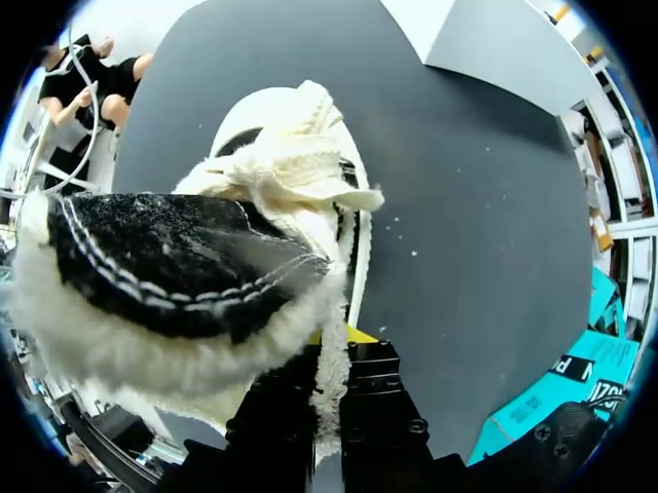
What's the depth to the spot at pixel (406,348), in centimeters? Answer in a sentence. The z-distance from the camera to the spot at pixel (406,348) is 14.2 cm.
How far off is the spot at pixel (185,160) from whoever took this picture, in centimeters? Answer in a sentence. The spot at pixel (185,160) has a depth from the camera of 14.8 cm.
Compute the depth of the spot at pixel (498,224) in camera coordinates. (in centimeters) Answer in a sentence. In camera coordinates, the spot at pixel (498,224) has a depth of 14.7 cm.
Could you tell me how far apart the spot at pixel (481,369) and the spot at pixel (463,82) really are, in centimeters? Answer in a sentence. The distance separating the spot at pixel (481,369) and the spot at pixel (463,82) is roughly 29.4 cm.
Depth of the spot at pixel (491,262) from the viewer, in centimeters? Answer in a sentence. The spot at pixel (491,262) lies at roughly 14.6 cm from the camera.
Is the spot at pixel (238,84) nearer than 6.8 cm to the camera or not? True or false? false
